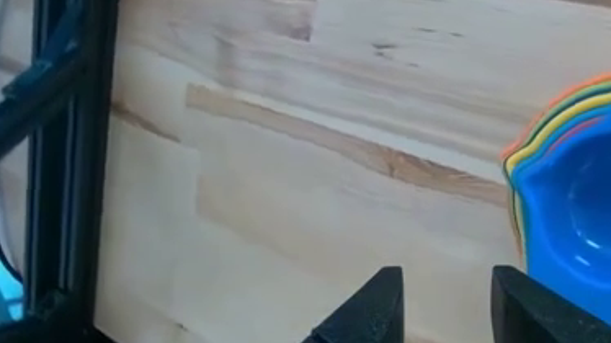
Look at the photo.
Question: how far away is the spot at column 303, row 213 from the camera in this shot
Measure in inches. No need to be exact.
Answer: The camera sees the spot at column 303, row 213 at a depth of 13in.

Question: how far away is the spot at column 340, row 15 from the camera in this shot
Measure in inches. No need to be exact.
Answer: The camera sees the spot at column 340, row 15 at a depth of 12in.

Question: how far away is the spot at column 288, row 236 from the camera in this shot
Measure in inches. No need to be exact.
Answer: The camera sees the spot at column 288, row 236 at a depth of 13in.

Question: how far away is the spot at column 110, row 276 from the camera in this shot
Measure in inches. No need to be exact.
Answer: The camera sees the spot at column 110, row 276 at a depth of 19in.

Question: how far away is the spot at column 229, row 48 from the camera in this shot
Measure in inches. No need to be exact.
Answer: The camera sees the spot at column 229, row 48 at a depth of 14in.

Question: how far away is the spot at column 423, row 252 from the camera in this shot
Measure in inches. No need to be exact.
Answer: The camera sees the spot at column 423, row 252 at a depth of 11in.

